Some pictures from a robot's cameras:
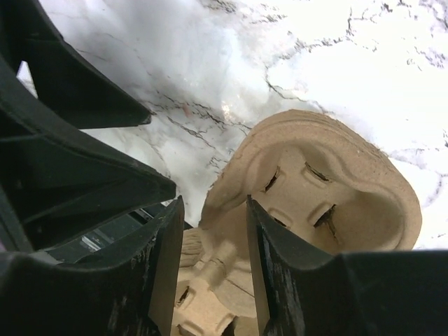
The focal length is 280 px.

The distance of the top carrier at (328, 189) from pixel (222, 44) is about thirteen centimetres.
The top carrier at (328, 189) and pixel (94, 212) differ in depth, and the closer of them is pixel (94, 212).
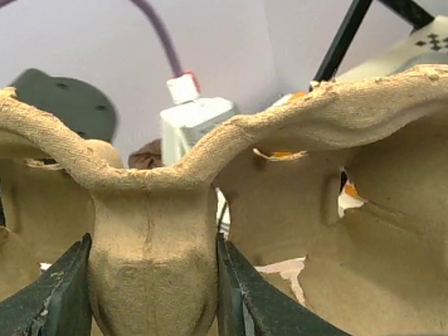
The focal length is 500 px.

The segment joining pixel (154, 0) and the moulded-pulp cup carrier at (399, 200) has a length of eighty-one centimetres.
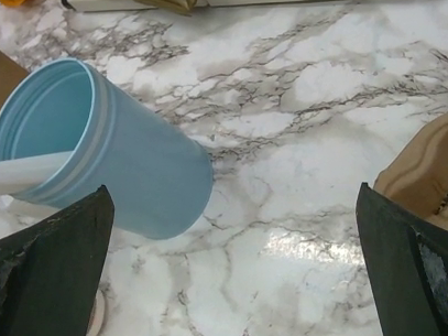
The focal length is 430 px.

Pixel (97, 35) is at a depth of fifty-eight centimetres.
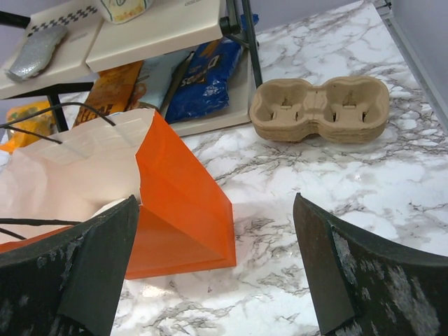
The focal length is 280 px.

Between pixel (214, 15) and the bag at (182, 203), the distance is twenty-seven centimetres.
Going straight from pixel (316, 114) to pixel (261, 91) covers eleven centimetres.
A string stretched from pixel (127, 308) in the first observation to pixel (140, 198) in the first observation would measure ten centimetres.
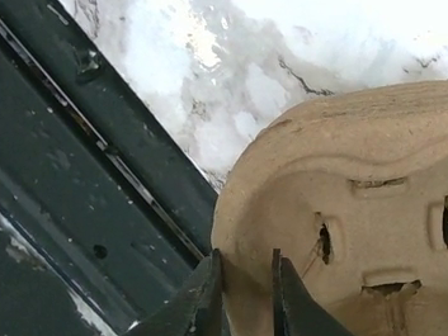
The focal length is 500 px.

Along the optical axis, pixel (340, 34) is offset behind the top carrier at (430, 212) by three centimetres.
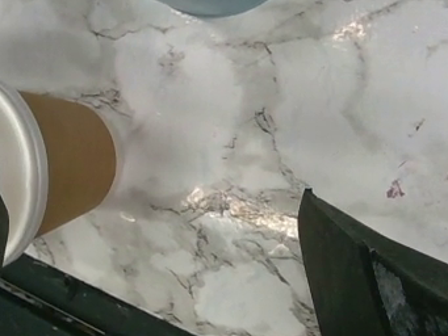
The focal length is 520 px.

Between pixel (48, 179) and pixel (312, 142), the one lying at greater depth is pixel (312, 142).
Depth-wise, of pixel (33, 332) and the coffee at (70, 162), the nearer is the coffee at (70, 162).
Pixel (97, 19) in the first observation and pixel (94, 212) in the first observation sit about sixteen centimetres from each other.
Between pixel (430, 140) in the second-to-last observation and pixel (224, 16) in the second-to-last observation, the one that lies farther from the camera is pixel (224, 16) in the second-to-last observation.
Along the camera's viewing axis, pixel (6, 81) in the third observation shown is fifty-three centimetres out.
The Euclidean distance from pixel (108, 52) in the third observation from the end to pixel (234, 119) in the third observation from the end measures twenty-five centimetres.
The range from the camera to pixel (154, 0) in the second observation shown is ninety centimetres.
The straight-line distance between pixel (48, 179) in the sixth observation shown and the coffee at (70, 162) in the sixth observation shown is two centimetres.
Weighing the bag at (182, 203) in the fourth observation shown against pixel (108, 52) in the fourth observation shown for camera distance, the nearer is the bag at (182, 203) in the fourth observation shown.
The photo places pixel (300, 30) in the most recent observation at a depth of twenty-five centimetres.
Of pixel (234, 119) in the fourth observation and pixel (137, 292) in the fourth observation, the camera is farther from pixel (234, 119) in the fourth observation.
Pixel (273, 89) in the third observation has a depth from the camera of forty-one centimetres.
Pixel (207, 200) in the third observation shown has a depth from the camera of forty-one centimetres.
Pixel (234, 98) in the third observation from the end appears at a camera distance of fifty-eight centimetres.
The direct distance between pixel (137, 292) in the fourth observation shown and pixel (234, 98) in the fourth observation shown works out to forty-two centimetres.
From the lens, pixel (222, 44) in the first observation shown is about twenty centimetres away.
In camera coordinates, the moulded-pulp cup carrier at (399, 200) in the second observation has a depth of seventeen centimetres.
